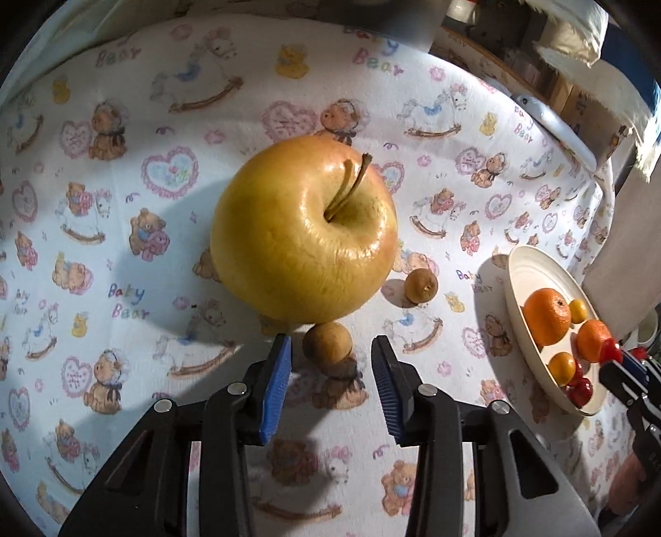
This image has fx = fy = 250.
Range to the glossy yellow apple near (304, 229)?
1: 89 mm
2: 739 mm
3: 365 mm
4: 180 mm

1

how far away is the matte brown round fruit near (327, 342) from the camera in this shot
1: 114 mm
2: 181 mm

1

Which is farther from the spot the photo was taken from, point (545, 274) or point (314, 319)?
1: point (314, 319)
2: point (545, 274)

2

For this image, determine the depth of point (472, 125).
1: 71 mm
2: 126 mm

2

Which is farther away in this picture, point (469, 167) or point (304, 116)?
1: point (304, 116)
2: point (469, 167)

2

